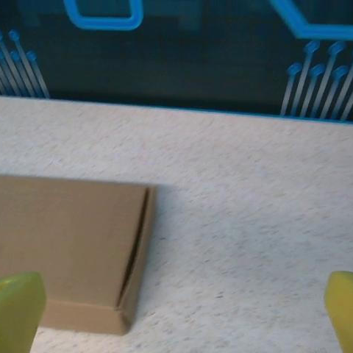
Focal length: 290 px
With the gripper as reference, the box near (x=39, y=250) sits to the left.
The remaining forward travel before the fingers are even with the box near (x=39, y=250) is 0.18 meters.
